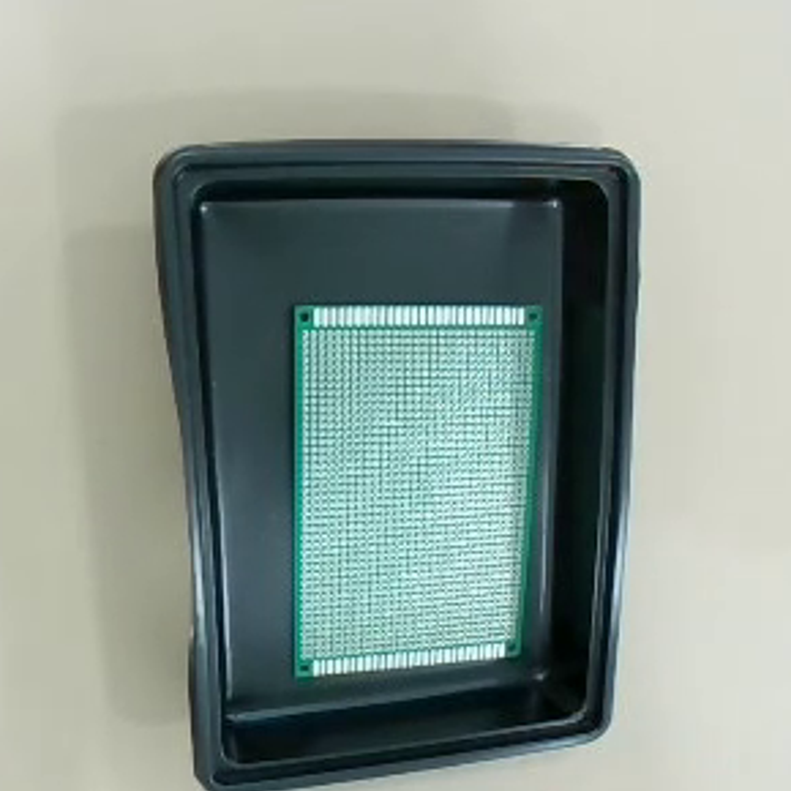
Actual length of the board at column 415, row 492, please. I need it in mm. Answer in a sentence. Judging from the image, the board at column 415, row 492 is about 118 millimetres long.
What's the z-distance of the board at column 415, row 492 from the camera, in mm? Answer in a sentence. The distance between the lens and the board at column 415, row 492 is 307 millimetres.
